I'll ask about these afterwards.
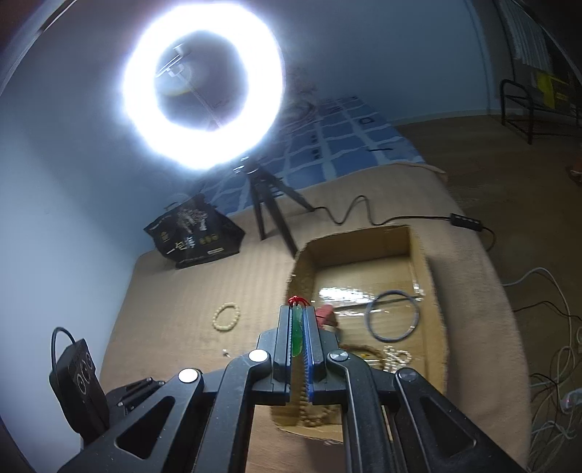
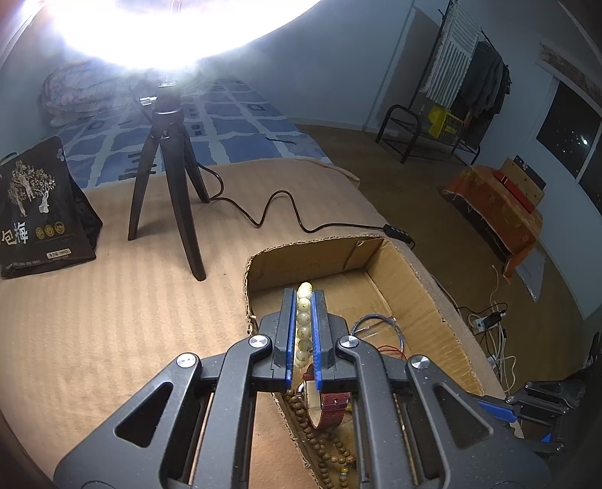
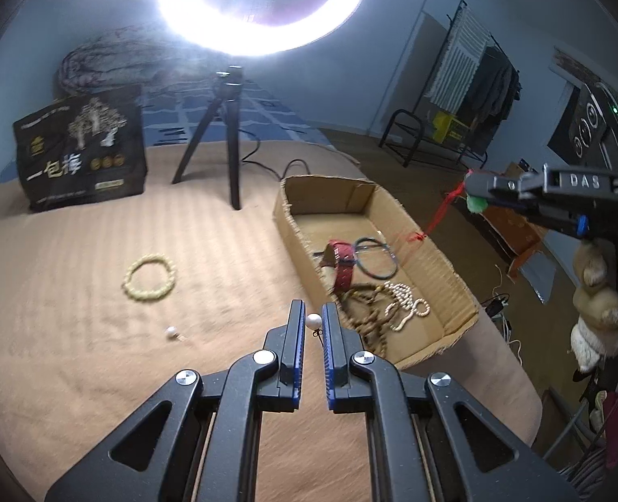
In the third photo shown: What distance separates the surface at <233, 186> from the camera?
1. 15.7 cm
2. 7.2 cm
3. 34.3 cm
3. 34.3 cm

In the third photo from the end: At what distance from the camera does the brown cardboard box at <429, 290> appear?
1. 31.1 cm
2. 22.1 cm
2. 22.1 cm

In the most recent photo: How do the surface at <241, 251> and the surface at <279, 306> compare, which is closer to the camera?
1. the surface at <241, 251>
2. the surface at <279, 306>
2. the surface at <279, 306>

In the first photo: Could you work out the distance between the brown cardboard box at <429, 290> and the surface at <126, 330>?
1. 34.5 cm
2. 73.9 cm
2. 73.9 cm

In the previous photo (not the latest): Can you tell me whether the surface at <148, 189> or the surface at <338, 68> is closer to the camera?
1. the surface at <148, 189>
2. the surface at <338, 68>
1. the surface at <148, 189>

